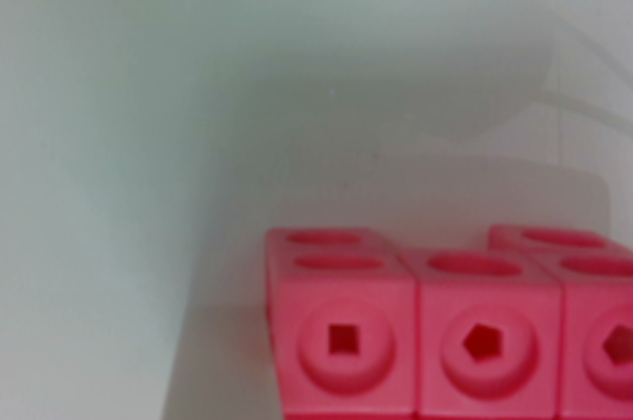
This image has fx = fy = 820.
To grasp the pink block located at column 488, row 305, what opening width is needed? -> 1.9 cm
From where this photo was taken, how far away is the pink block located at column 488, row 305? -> 11.6 cm
